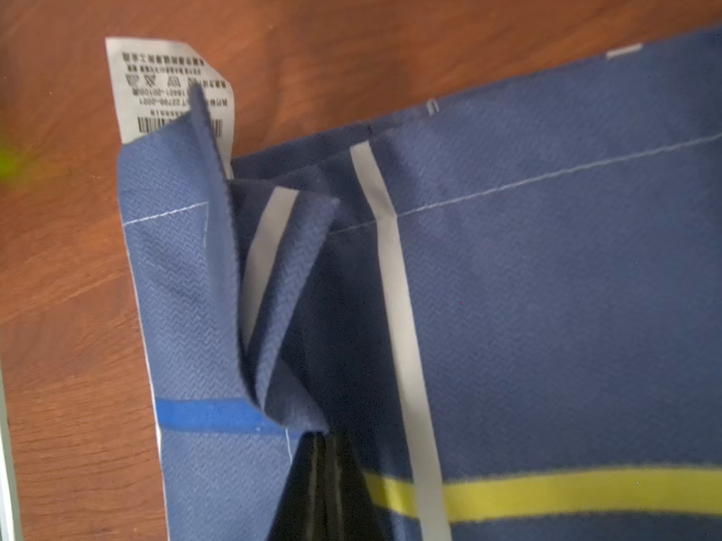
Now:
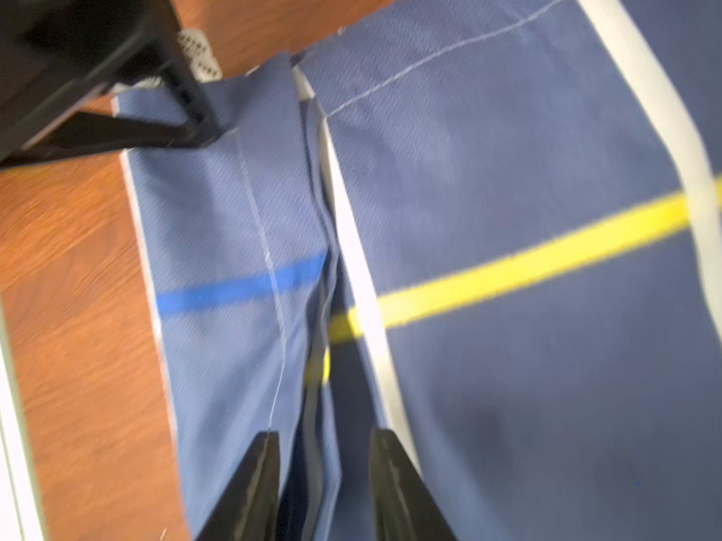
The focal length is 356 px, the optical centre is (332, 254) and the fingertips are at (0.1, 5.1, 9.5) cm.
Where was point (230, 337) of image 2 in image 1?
[233, 473]
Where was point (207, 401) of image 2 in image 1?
out of view
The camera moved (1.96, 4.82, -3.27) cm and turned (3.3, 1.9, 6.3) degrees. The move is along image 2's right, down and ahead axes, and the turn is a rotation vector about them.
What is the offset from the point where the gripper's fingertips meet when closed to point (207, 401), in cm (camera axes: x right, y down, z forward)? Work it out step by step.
In image 1: out of view, so can't triangulate
Estimated depth ≈ 16.1 cm
Right of the camera ≈ -5.6 cm
Down from the camera ≈ 6.2 cm
Offset = (right, down, depth) − fingertips = (-5.6, 6.2, 16.1) − (0.1, 5.1, 9.5) = (-5.7, 1.1, 6.6) cm
Between the fingers? no
